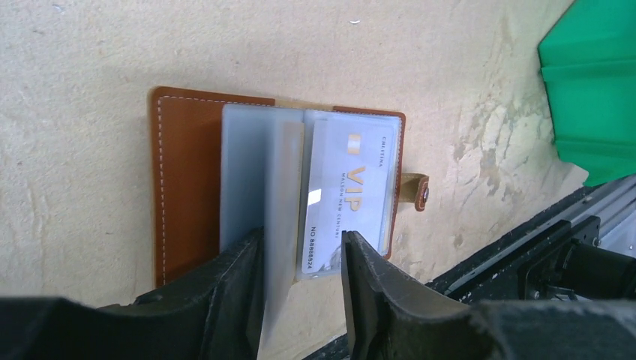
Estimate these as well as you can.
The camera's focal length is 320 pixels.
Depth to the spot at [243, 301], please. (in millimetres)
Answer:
96 mm
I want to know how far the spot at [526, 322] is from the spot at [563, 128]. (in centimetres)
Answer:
39.1 cm
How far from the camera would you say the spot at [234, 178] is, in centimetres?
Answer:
12.3 cm
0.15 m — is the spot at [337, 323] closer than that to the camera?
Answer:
no
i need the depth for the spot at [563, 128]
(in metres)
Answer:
0.337 m
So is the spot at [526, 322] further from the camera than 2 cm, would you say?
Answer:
yes
